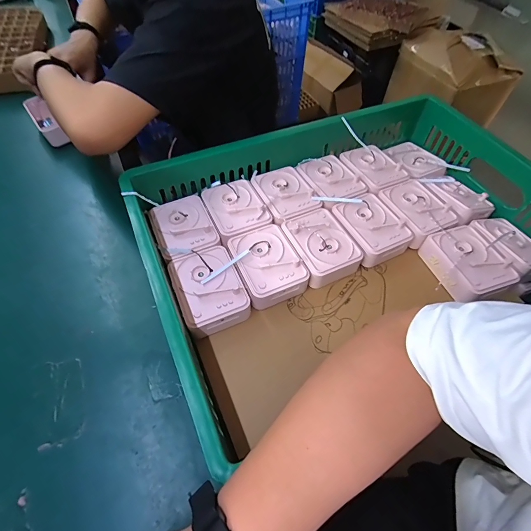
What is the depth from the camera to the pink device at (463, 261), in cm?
53.0
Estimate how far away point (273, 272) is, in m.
0.50
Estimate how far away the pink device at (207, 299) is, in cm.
49.1
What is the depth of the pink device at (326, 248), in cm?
54.8
